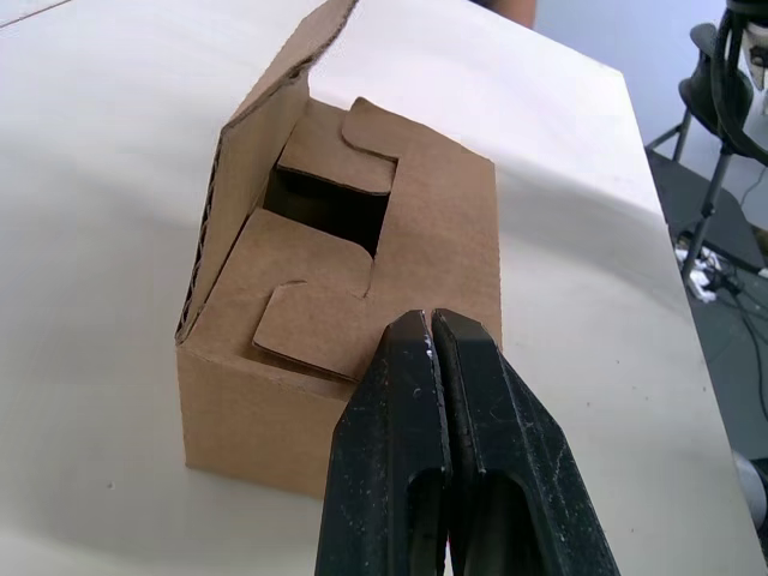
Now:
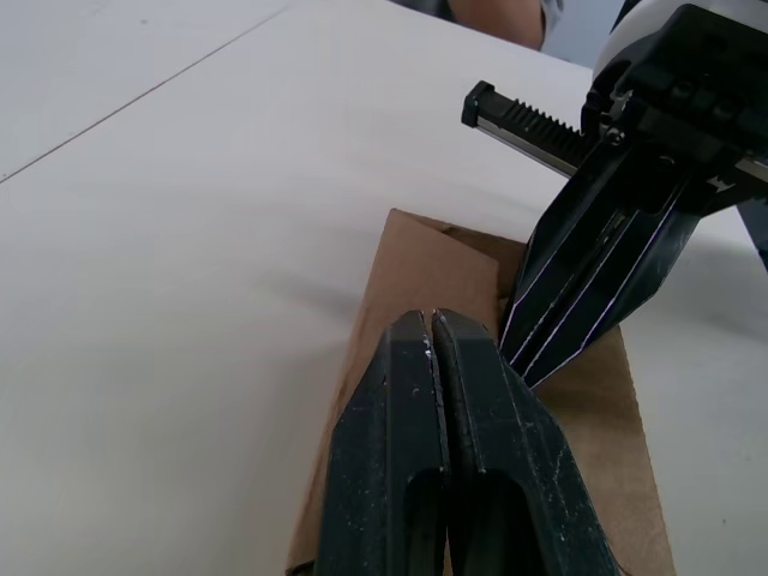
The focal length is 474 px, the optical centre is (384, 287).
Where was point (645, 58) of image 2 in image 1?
out of view
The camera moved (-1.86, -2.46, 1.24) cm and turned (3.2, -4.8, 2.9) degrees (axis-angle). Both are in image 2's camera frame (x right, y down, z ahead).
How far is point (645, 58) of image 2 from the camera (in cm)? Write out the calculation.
Match in image 1: out of view, so can't triangulate
Depth ≈ 10.7 cm
